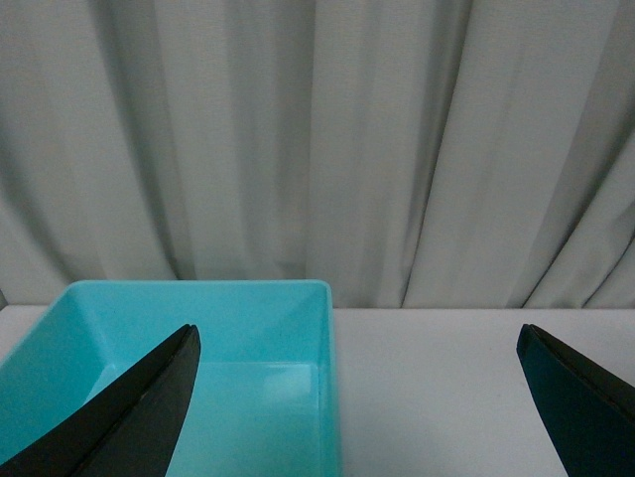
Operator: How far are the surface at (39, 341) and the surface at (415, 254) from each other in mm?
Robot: approx. 373 mm
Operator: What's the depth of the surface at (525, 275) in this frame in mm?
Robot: approx. 482 mm
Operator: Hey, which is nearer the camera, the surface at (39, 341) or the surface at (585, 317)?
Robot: the surface at (39, 341)
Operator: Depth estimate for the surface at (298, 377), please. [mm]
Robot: approx. 408 mm
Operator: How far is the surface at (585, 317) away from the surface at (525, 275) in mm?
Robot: approx. 111 mm
